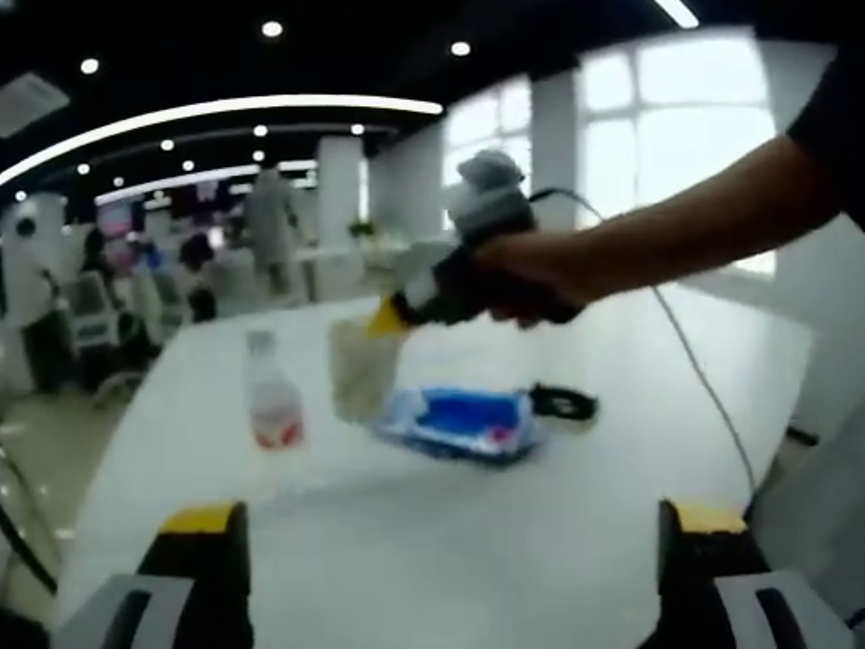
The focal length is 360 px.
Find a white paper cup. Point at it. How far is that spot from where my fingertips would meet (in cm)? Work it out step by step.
Where the fingertips would meet: at (439, 496), depth ≈ 12.4 cm
White paper cup: at (364, 360), depth ≈ 31.1 cm
Forward = object depth - fingertip depth = 31.1 - 12.4 = 18.7 cm
Right of the fingertips ≈ -7.0 cm
Down from the fingertips ≈ -4.7 cm
Distance = √(forward² + right² + down²) = √(18.7² + (-7.0)² + (-4.7)²) = 20.5 cm
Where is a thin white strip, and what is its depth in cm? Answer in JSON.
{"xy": [267, 102], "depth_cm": 308.3}
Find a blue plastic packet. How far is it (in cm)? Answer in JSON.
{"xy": [446, 423], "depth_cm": 43.7}
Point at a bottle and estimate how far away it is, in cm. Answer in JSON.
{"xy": [274, 406], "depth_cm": 28.9}
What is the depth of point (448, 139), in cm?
429.3
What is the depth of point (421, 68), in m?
3.363
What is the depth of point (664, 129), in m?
1.923
